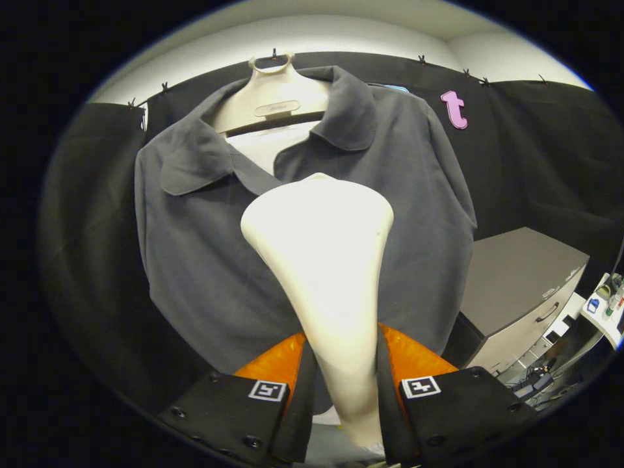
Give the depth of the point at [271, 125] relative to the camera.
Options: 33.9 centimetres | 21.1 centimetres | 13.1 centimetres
21.1 centimetres

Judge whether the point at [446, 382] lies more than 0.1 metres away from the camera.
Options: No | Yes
No

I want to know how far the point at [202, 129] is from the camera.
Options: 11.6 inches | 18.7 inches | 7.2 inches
7.2 inches

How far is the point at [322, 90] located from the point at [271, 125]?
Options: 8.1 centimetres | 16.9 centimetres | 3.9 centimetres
8.1 centimetres

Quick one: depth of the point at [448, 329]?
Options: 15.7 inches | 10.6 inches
10.6 inches

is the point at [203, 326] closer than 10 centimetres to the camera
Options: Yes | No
No

